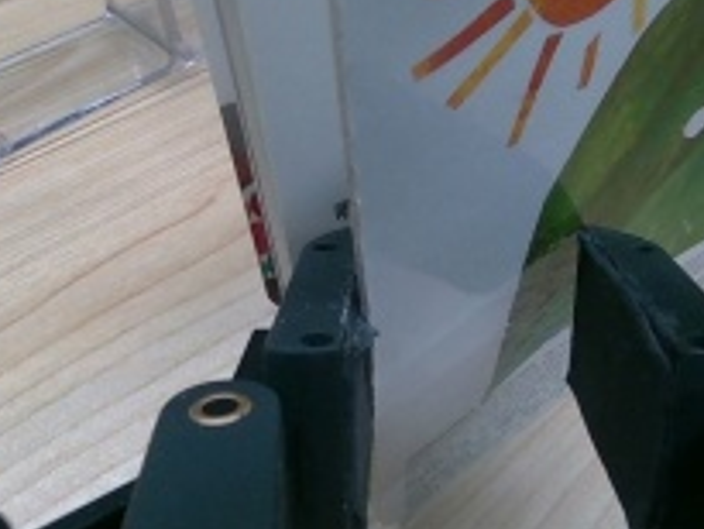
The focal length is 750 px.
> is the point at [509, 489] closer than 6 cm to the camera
nope
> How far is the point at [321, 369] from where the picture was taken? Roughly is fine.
7 cm
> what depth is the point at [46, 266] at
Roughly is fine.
18 cm
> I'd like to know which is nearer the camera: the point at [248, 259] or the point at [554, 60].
the point at [554, 60]
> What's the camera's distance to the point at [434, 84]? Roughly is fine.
7 cm
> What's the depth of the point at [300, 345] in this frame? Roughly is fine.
7 cm
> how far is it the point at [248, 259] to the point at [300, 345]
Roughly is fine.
11 cm
